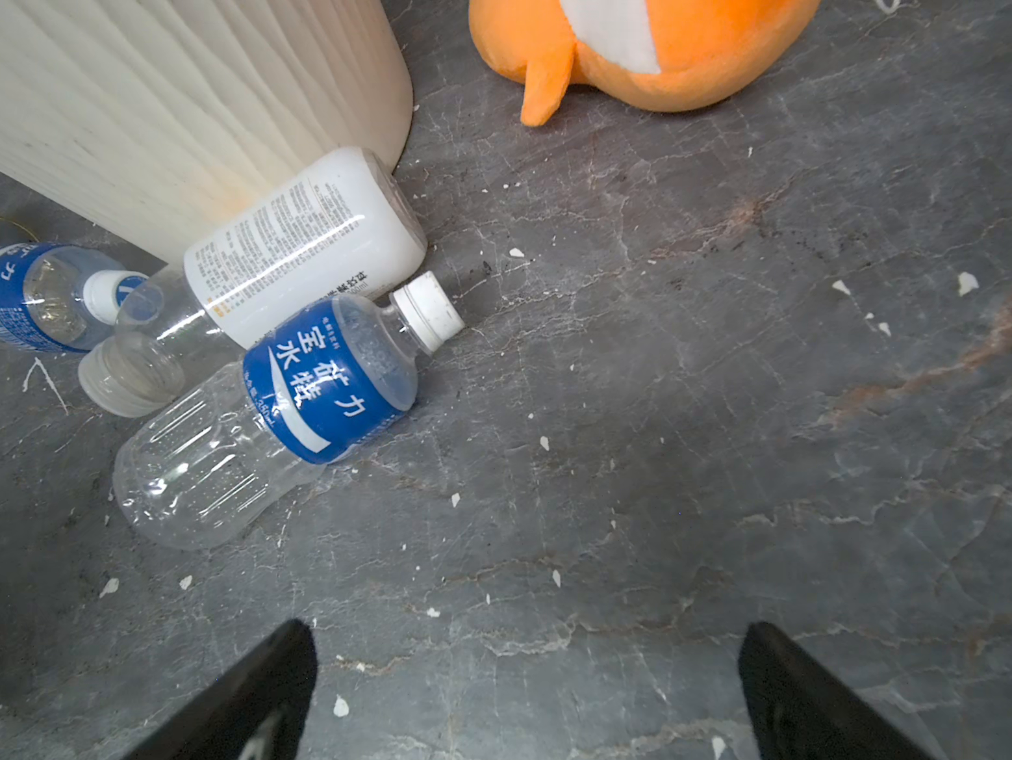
Q: If your backpack had only a little room left, which would be easier to squeeze in: the white cap seen at (421, 299) or the bottle seen at (282, 413)? Answer in JSON.
A: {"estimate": "the white cap"}
Q: The bottle seen at (282, 413) is smaller than the white cap seen at (421, 299) in real life: false or true? Answer in JSON.
A: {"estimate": "false"}
